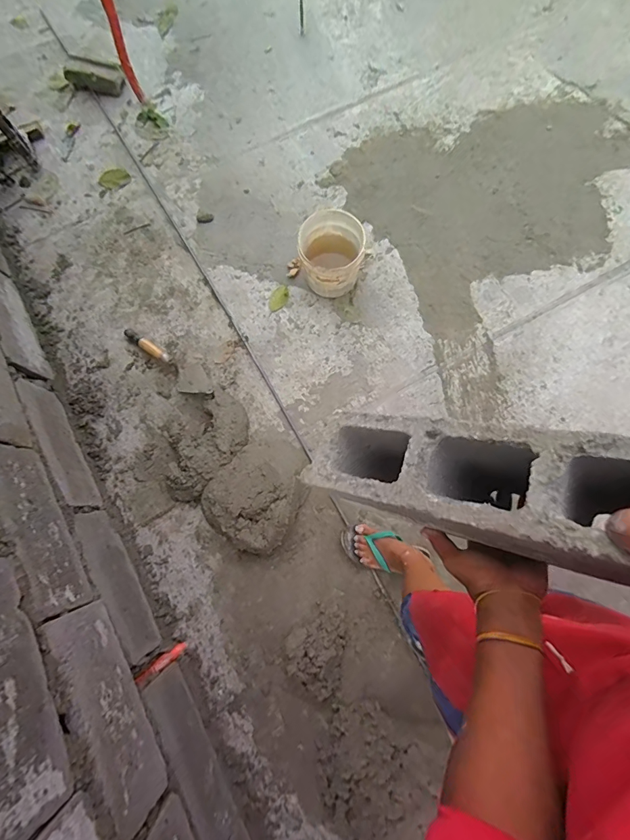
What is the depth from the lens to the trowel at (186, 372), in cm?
127.4
